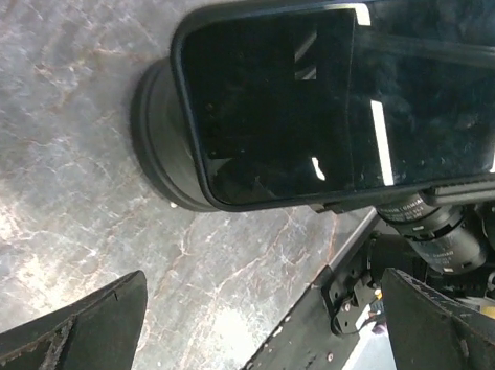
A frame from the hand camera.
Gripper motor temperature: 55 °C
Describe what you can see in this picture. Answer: A glossy rounded panel sits above a grey cylindrical part on a marble-patterned surface, with dark mechanical-looking parts to the right and gripper tips at the lower corners.
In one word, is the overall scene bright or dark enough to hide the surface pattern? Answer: Bright
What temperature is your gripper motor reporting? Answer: My gripper motor is reporting 55 °C.
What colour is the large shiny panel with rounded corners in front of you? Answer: Black
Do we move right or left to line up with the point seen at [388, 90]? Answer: right
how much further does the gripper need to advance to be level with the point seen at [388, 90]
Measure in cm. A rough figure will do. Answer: 4 centimeters
